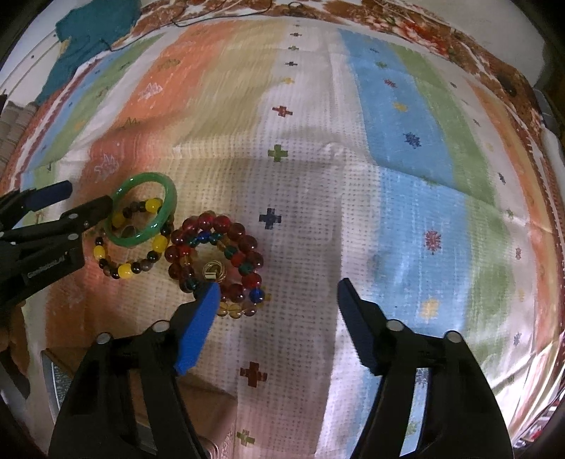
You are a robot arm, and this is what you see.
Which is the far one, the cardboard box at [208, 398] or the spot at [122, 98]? The spot at [122, 98]
